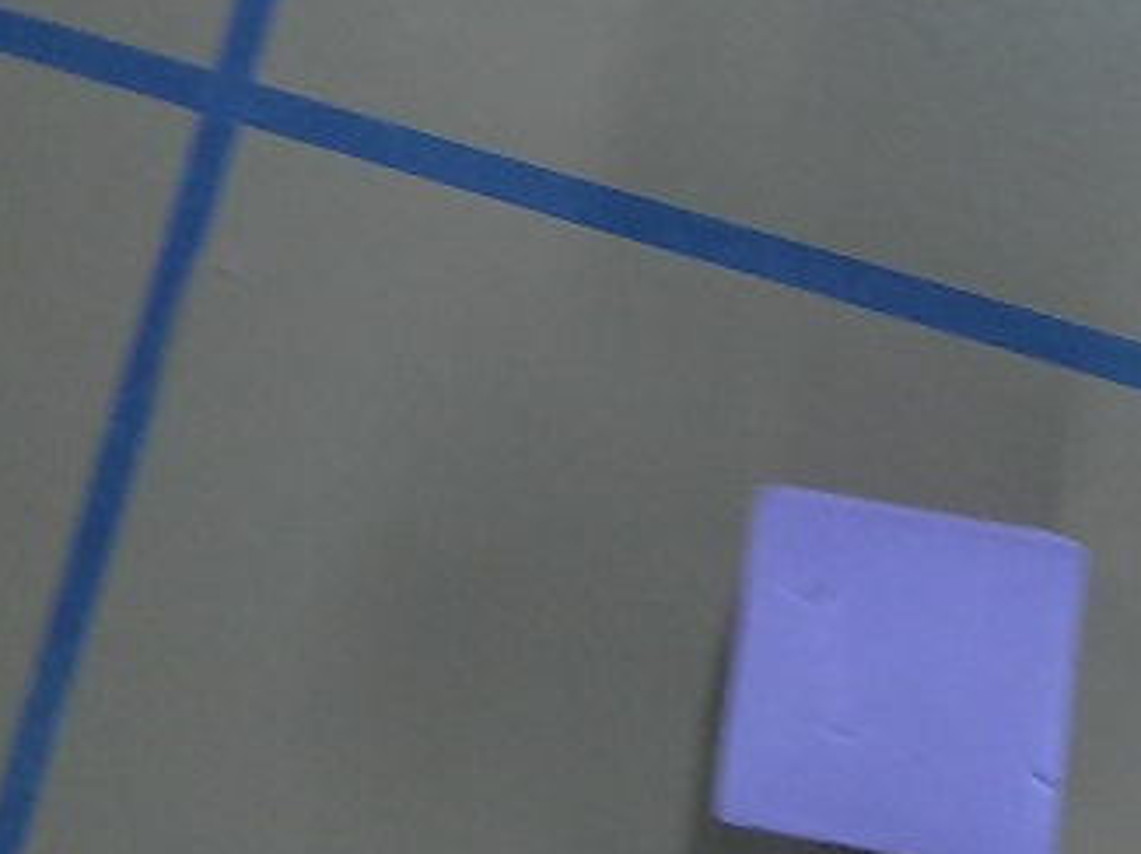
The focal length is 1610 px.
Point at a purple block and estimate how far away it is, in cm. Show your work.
Position in the image: (897, 719)
Endpoints: (881, 849), (929, 513)
Apparent span = sqrt((929 - 881)^2 + (849 - 513)^2) = 339 px
Real span ≈ 6.0 cm
Depth = focal length * real span / apparent span = 1610 * 6.0 / 339 = 28.5 cm
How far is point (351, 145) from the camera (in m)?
0.379
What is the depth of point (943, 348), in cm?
36.2
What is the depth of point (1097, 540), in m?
0.355
